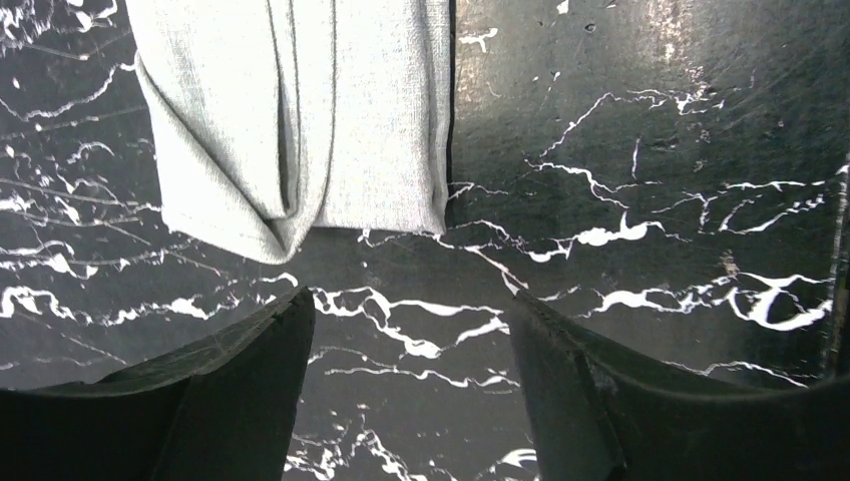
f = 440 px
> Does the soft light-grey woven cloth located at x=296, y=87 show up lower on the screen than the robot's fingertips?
No.
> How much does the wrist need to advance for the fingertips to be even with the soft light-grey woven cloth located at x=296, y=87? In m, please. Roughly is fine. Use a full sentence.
The remaining forward travel before the fingers are even with the soft light-grey woven cloth located at x=296, y=87 is 0.10 meters.
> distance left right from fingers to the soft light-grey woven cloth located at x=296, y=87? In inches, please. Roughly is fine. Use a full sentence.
Measured left/right from the fingertips, the soft light-grey woven cloth located at x=296, y=87 sits 2 inches left.
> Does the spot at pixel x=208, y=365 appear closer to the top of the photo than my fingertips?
No.
